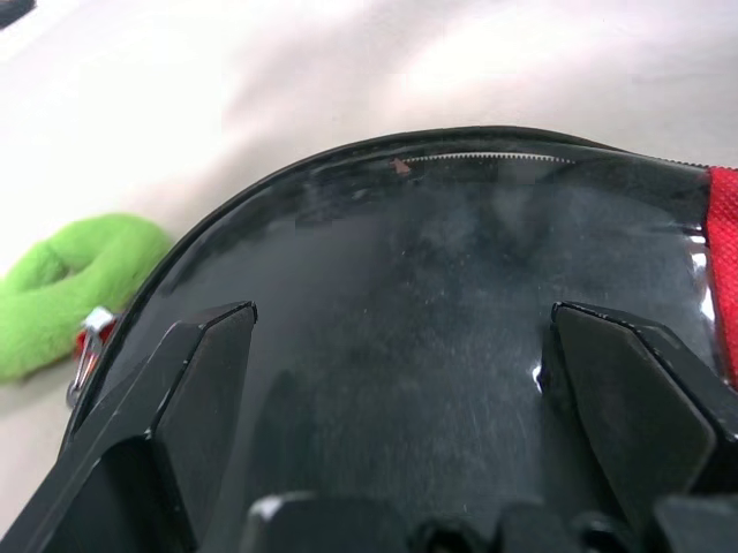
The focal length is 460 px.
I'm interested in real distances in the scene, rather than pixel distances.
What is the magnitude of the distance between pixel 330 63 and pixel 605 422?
236 mm

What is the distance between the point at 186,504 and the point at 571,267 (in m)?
0.10

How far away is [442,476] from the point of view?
9.3 cm

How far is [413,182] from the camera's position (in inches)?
5.69

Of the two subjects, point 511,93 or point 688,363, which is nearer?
point 688,363

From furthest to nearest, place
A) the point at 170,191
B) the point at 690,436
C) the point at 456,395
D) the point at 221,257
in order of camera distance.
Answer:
the point at 170,191 → the point at 221,257 → the point at 456,395 → the point at 690,436

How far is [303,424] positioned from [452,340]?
0.132ft

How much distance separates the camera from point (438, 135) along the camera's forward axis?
0.492 feet

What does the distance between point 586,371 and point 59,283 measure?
180 millimetres

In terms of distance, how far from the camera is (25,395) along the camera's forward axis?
0.526 feet

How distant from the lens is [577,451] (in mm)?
89

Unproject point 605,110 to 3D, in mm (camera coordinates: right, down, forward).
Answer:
(90, -65, 171)

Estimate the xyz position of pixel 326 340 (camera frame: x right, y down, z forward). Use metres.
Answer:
(-0.011, 0.016, 0.117)

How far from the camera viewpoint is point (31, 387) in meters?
0.16

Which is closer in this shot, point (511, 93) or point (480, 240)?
point (480, 240)

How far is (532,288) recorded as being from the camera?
0.11m

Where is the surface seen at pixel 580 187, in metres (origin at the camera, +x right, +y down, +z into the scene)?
(0.057, -0.025, 0.122)

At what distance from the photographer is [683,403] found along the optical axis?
6.4 centimetres

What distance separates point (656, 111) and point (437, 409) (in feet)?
0.47

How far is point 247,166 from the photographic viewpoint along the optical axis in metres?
0.21

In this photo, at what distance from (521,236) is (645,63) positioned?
0.12 metres

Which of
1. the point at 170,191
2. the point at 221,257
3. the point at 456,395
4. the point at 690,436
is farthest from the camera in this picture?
the point at 170,191

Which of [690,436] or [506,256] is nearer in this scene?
[690,436]
